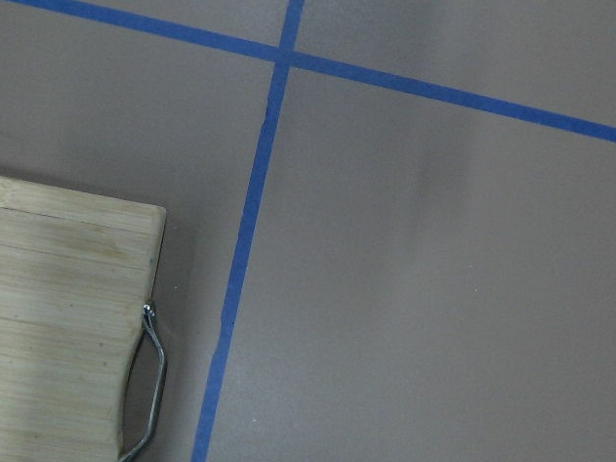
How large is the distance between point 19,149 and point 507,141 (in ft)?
1.096

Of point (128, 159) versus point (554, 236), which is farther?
point (554, 236)

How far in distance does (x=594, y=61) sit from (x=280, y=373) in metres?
0.318

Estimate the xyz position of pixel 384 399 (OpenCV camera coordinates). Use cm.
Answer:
(5.4, 11.9, 31.9)

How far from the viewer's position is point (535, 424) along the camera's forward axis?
32.8 centimetres

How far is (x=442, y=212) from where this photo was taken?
1.049 feet

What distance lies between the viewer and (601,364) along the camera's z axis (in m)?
0.331

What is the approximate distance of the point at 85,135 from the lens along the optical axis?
0.984 ft

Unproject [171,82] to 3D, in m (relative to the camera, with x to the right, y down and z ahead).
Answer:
(-0.092, -0.100, 0.304)

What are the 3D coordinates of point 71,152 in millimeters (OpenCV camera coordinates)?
(-157, -52, 299)

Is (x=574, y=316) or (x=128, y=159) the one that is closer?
(x=128, y=159)

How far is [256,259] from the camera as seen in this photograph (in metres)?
0.311

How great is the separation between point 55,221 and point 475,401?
310 millimetres

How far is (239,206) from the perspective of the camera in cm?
30.9

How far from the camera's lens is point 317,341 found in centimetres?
31.5

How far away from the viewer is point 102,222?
0.936 ft

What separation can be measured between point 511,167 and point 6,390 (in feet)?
1.204

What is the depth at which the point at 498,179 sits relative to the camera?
322mm

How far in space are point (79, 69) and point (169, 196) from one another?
10.2 cm

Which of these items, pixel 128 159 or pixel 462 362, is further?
pixel 462 362

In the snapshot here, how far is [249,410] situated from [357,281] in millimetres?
116
